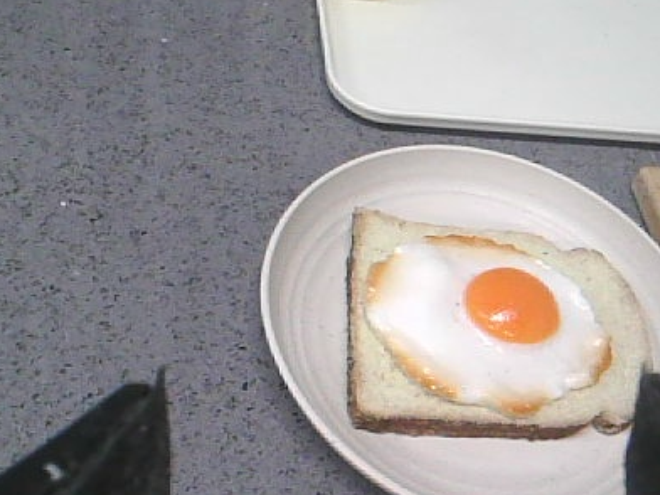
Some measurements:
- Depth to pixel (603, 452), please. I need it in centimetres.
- ~33.5 centimeters
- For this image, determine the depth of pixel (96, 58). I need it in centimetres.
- ~45.0 centimeters
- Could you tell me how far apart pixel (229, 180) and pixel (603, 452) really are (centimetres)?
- ~21.2 centimeters
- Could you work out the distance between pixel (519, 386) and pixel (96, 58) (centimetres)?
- ~28.1 centimeters
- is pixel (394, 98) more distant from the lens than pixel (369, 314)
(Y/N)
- Y
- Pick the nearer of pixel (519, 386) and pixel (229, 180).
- pixel (519, 386)
